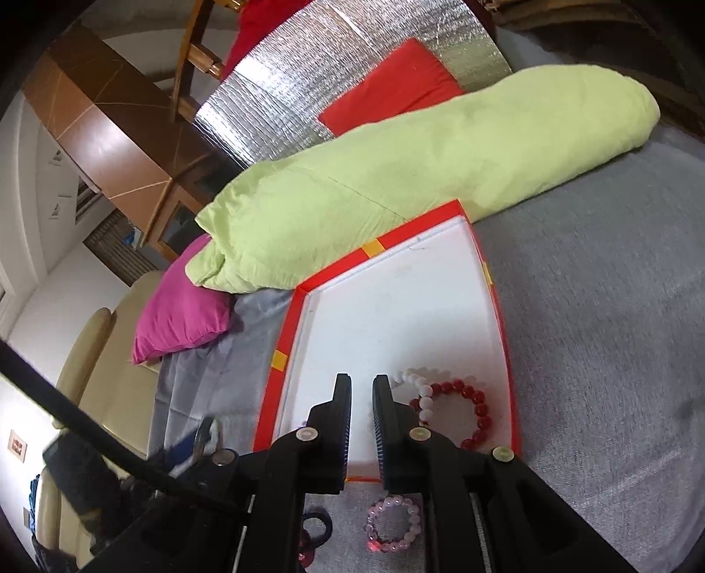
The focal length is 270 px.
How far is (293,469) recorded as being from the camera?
0.064 metres

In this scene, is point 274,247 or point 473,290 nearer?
point 473,290

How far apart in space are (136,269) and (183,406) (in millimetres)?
4214

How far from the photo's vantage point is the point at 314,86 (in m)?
0.630

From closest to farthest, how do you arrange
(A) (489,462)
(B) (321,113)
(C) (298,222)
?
(A) (489,462), (C) (298,222), (B) (321,113)

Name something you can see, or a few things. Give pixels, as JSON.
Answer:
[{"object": "pink bracelet", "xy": [395, 520]}]

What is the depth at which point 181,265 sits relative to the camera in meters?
0.632

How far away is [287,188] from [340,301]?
184mm

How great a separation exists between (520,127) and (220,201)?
52.8 centimetres

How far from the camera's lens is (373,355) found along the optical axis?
10.20 inches

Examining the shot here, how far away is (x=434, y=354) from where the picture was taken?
0.214 meters

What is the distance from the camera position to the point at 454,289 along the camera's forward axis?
0.238 meters

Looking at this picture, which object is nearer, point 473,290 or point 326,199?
point 473,290

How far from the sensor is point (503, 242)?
0.775ft

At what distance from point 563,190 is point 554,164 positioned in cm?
3.1

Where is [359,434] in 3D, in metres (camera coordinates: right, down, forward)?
(0.002, 0.107, 0.216)

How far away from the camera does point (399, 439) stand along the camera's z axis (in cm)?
7.7

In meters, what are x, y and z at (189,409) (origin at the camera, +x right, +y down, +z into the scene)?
(-0.420, 0.246, 0.550)
